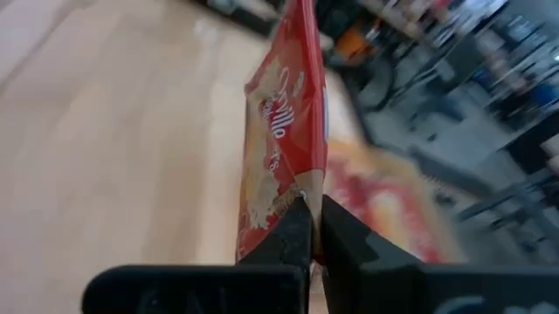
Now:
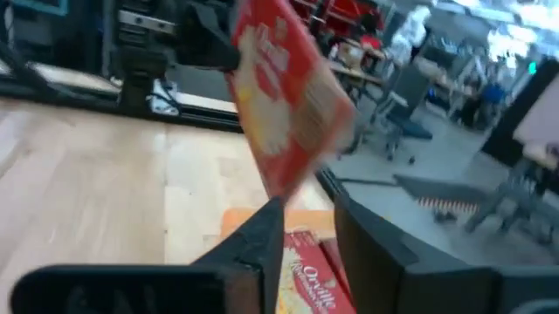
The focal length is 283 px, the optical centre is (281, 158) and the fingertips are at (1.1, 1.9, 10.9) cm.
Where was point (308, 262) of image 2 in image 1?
[343, 186]
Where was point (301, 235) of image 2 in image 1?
[339, 162]
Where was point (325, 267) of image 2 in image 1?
[355, 197]
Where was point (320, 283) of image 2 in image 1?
[350, 206]
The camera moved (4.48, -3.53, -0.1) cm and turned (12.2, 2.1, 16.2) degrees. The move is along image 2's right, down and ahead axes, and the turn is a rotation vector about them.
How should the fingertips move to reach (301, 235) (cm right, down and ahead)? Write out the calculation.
Match in image 1: (339, 162)
Lens distortion: small
With the camera's turn undone = (339, 162) rotated by (-12.2, -2.1, -16.2) degrees = (337, 207)
Disparity in x = 337 - 301 = 36 px
Pixels from centre = 337 - 281 = 56 px
Depth = (focal length * move right - pixels from centre * move ahead) / disparity = (283 * 4.48 - 56 * (-0.1)) / 36 = (1267.84 - (-5.6)) / 36 = 1273.44 / 36 = 35.4 cm
Right of the camera = (x - centre x) * depth / focal length = (301 - 281) * 35.4 / 283 = 2.5 cm
Down from the camera = (y - centre y) * depth / focal length = (235 - 158) * 35.4 / 283 = 9.6 cm
Offset = (right, down, depth) - fingertips = (2.5, 9.6, 35.4) - (1.1, 1.9, 10.9) = (1.4, 7.7, 24.5) cm
Between the fingers? no
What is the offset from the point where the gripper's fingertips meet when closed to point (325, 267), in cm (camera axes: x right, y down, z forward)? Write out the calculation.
Match in image 1: (355, 197)
Lens distortion: small
With the camera's turn undone = (355, 197) rotated by (-12.2, -2.1, -16.2) degrees = (364, 238)
Disparity in x = 364 - 325 = 39 px
Pixels from centre = 364 - 281 = 83 px
Depth = (focal length * move right - pixels from centre * move ahead) / disparity = (283 * 4.48 - 83 * (-0.1)) / 39 = (1267.84 - (-8.3)) / 39 = 1276.14 / 39 = 32.7 cm
Right of the camera = (x - centre x) * depth / focal length = (325 - 281) * 32.7 / 283 = 5.1 cm
Down from the camera = (y - centre y) * depth / focal length = (267 - 158) * 32.7 / 283 = 12.6 cm
Offset = (right, down, depth) - fingertips = (5.1, 12.6, 32.7) - (1.1, 1.9, 10.9) = (4.0, 10.7, 21.8) cm
Between the fingers? no
